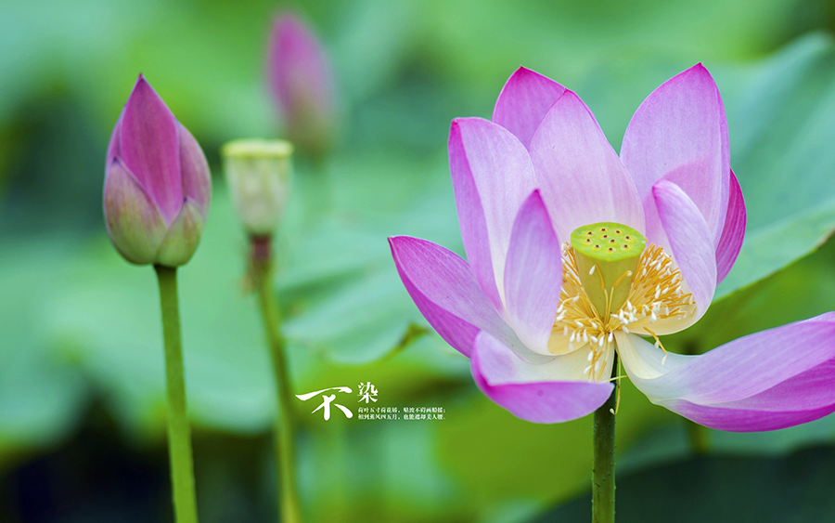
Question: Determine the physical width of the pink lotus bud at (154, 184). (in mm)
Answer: 45mm

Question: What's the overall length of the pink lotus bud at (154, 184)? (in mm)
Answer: 79mm

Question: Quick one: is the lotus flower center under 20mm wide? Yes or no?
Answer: no

